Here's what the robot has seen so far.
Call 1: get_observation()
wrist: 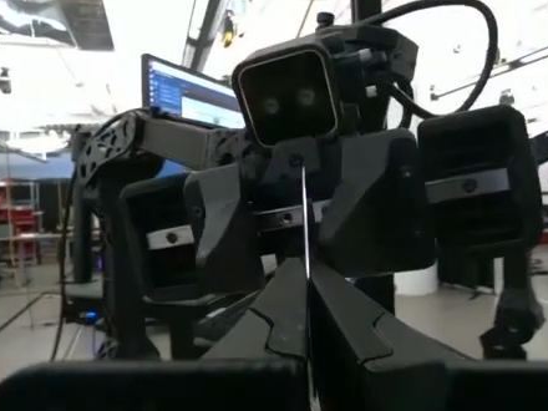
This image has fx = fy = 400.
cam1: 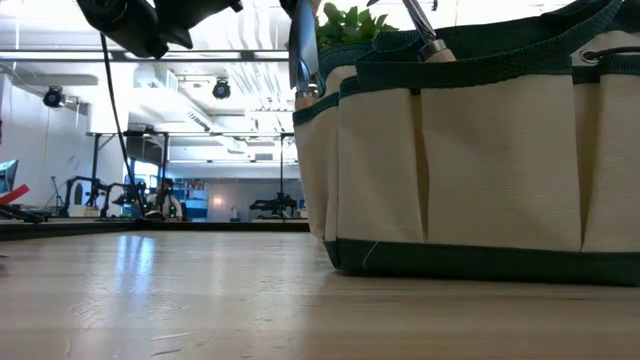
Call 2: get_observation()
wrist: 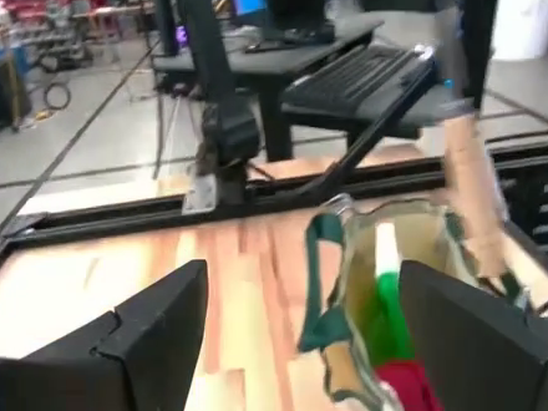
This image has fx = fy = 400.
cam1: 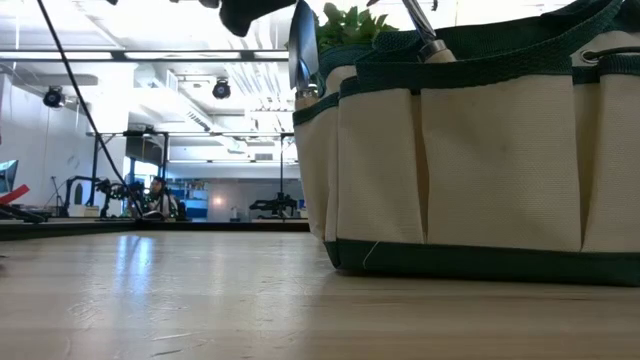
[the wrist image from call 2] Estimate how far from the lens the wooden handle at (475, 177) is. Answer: 7.6 inches.
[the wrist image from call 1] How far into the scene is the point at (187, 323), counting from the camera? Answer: 32.6 inches.
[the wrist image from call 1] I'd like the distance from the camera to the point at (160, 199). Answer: 8.0 inches.
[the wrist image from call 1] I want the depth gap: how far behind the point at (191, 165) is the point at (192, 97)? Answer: 22.5 inches.
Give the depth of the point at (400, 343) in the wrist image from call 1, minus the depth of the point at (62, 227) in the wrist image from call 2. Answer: -23.0 inches.
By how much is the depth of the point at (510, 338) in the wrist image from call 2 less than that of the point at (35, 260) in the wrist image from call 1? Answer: 190.0 inches.
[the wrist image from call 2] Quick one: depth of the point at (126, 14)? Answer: 200.3 inches.
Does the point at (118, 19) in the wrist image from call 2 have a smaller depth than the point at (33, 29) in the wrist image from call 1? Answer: No.
